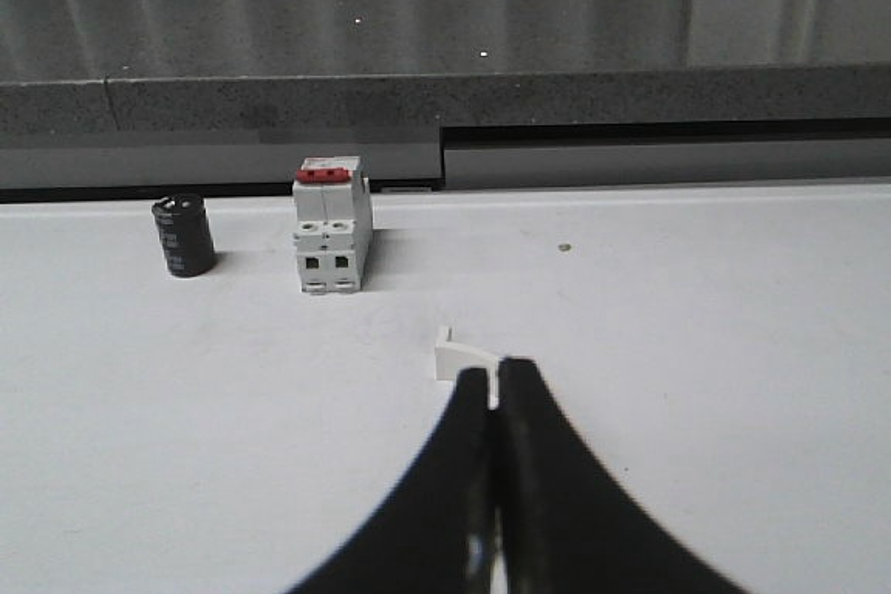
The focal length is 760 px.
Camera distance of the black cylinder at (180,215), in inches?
The black cylinder at (180,215) sits 18.4 in from the camera.

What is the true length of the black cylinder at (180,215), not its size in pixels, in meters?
The longest side of the black cylinder at (180,215) is approximately 0.053 m.

